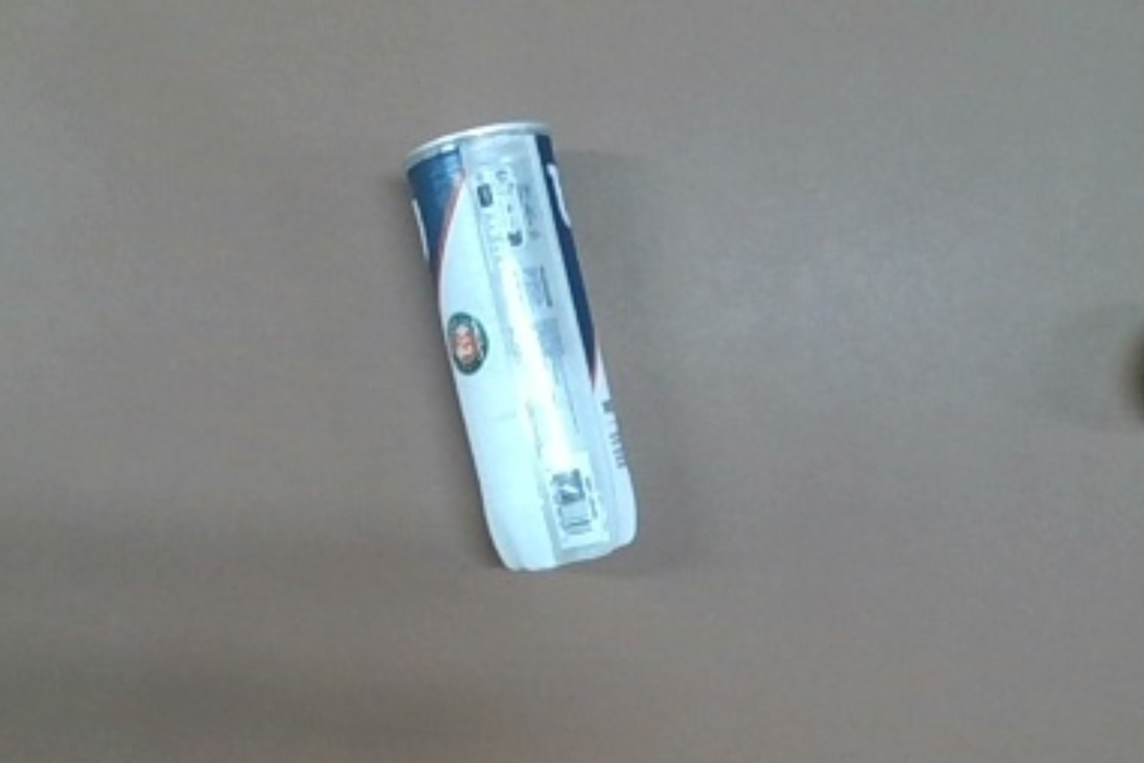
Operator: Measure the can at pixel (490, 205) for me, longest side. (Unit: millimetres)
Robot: 207
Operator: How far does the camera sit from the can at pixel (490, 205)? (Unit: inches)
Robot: 21.2
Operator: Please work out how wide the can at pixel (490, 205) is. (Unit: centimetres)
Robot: 7.1
